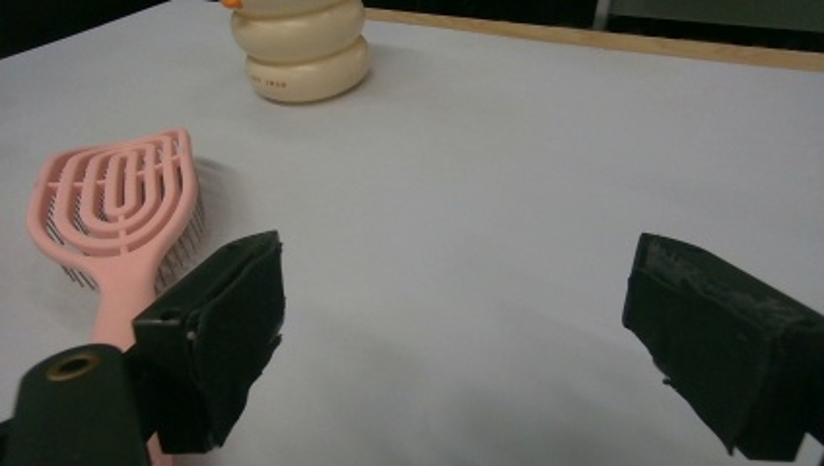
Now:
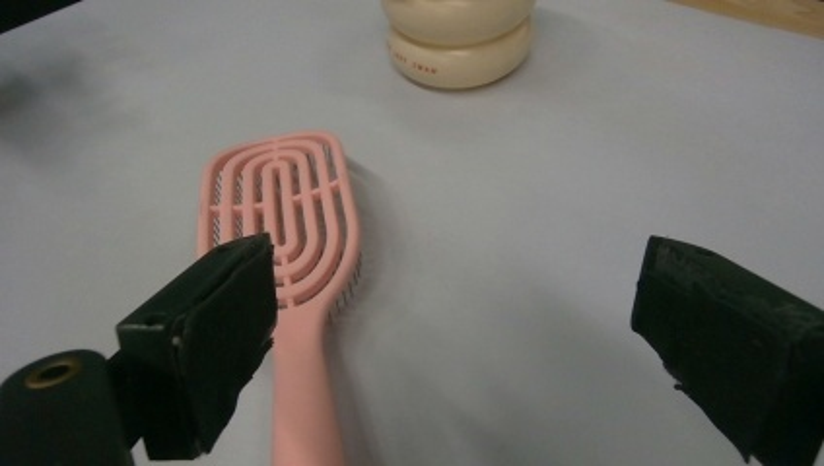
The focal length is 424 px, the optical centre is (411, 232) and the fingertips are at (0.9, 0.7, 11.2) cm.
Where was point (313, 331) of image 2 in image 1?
[145, 270]
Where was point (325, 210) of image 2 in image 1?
[165, 176]
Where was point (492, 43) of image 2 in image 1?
[332, 58]
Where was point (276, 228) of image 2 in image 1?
[116, 196]
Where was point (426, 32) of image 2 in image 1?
[271, 50]
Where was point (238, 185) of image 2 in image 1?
[82, 168]
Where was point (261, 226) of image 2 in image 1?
[101, 197]
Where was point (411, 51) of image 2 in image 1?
[262, 71]
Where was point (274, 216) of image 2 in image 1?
[116, 189]
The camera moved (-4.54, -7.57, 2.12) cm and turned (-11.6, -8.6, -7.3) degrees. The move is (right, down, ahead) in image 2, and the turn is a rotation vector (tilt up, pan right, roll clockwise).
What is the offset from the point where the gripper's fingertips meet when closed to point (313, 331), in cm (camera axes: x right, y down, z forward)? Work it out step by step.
Match in image 1: (145, 270)
Lens distortion: small
Corrected for the turn = (145, 270) rotated by (11.6, 8.6, 7.3) degrees = (227, 156)
Shift in y = 156 - 331 = -175 px
Pixels from centre = 156 - 232 = -76 px
Depth = (focal length * move down - pixels from centre * move ahead) / shift = (424 * (-7.57) - (-76) * 2.12) / (-175) = (-3209.68 - (-161.12)) / (-175) = -3048.56 / (-175) = 17.4 cm
Right of the camera = (x - centre x) * depth / focal length = (313 - 411) * 17.4 / 424 = -4.0 cm
Down from the camera = (y - centre y) * depth / focal length = (331 - 232) * 17.4 / 424 = 4.1 cm
Offset = (right, down, depth) - fingertips = (-4.0, 4.1, 17.4) - (0.9, 0.7, 11.2) = (-4.9, 3.4, 6.2) cm
Between the fingers? no
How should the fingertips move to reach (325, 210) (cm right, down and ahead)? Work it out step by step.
Match in image 1: (165, 176)
Lens distortion: small
Corrected for the turn = (165, 176) rotated by (11.6, 8.6, 7.3) degrees = (247, 65)
Shift in y = 65 - 210 = -145 px
Pixels from centre = 65 - 232 = -167 px
Depth = (focal length * move down - pixels from centre * move ahead) / shift = (424 * (-7.57) - (-167) * 2.12) / (-145) = (-3209.68 - (-354.04)) / (-145) = -2855.64 / (-145) = 19.7 cm
Right of the camera = (x - centre x) * depth / focal length = (325 - 411) * 19.7 / 424 = -4.0 cm
Down from the camera = (y - centre y) * depth / focal length = (210 - 232) * 19.7 / 424 = -1.0 cm
Offset = (right, down, depth) - fingertips = (-4.0, -1.0, 19.7) - (0.9, 0.7, 11.2) = (-4.9, -1.7, 8.5) cm
Between the fingers? no
